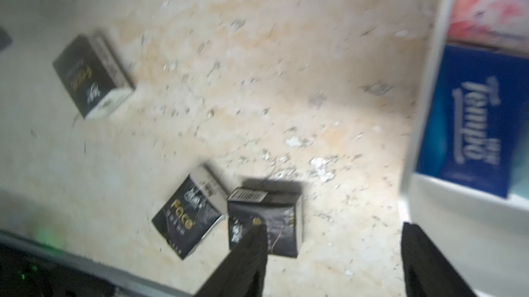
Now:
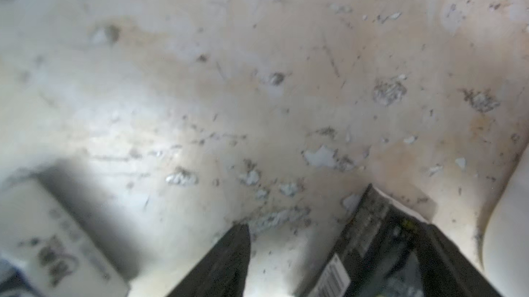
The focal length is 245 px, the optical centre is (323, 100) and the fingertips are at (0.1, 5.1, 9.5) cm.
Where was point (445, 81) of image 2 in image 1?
[347, 85]
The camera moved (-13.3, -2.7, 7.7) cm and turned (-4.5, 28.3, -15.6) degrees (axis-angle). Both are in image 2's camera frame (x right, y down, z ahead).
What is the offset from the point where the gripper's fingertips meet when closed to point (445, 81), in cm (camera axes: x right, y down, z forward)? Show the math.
In image 1: (347, 85)
Lens distortion: small
Corrected for the turn = (347, 85) rotated by (4.5, -28.3, 15.6) degrees = (228, 54)
Disparity in x = 228 - 445 = -217 px
Pixels from centre = 228 - 323 = -95 px
Depth = (focal length × move right - pixels from centre × move ahead) / disparity = (245 × (-13.3) - (-95) × 7.7) / (-217) = (-3258.5 - (-731.5)) / (-217) = -2527 / (-217) = 11.6 cm
Right of the camera = (x - centre x) × depth / focal length = (445 - 323) × 11.6 / 245 = 5.8 cm
Down from the camera = (y - centre y) × depth / focal length = (81 - 100) × 11.6 / 245 = -0.9 cm
Offset = (right, down, depth) - fingertips = (5.8, -0.9, 11.6) - (0.1, 5.1, 9.5) = (5.7, -6.0, 2.1) cm
Would closing now pinch that exact spot? no
